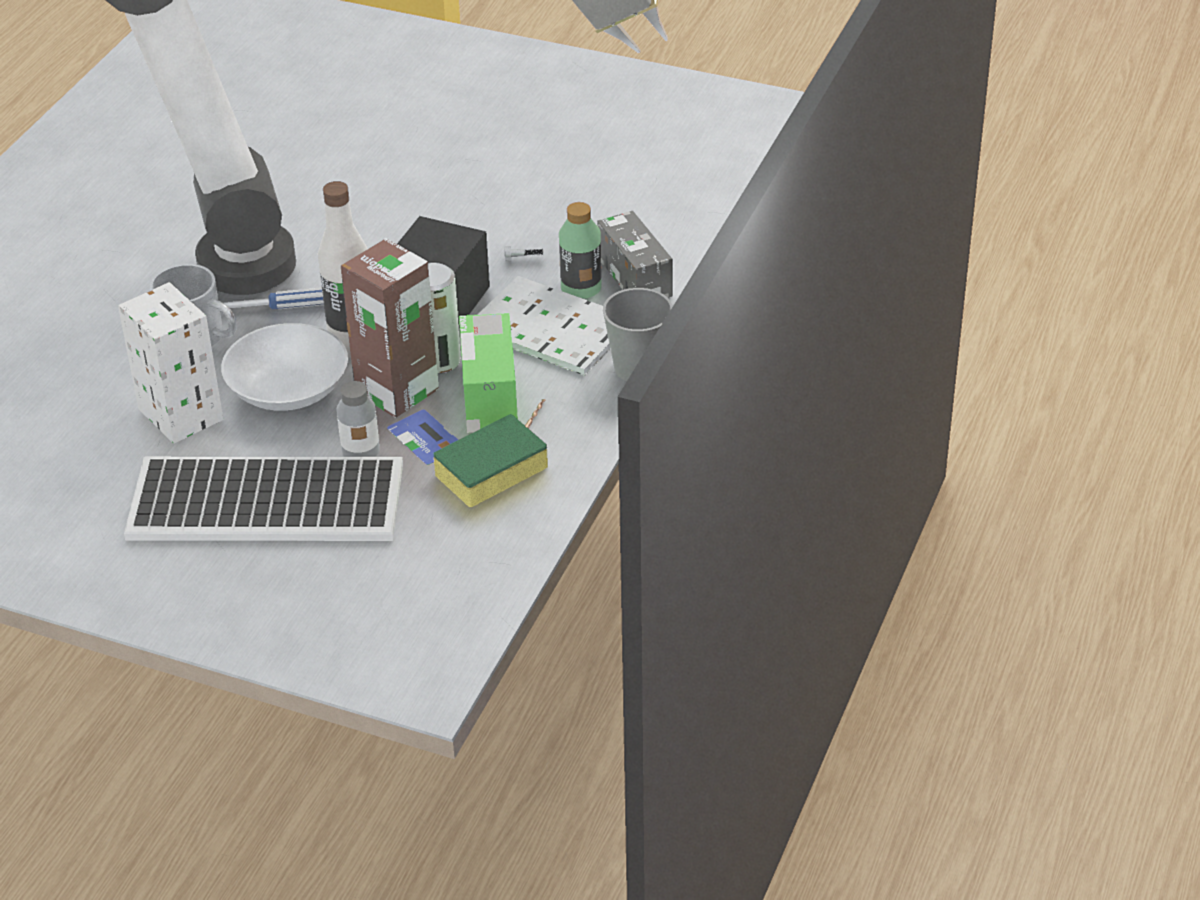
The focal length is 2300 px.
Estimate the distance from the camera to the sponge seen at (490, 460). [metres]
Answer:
2.62 metres.
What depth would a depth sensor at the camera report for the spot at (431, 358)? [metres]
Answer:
2.73 metres.
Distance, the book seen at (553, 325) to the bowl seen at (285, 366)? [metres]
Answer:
0.33 metres.
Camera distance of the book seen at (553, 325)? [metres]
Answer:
2.85 metres.
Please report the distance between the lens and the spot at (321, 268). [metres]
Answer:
2.75 metres.
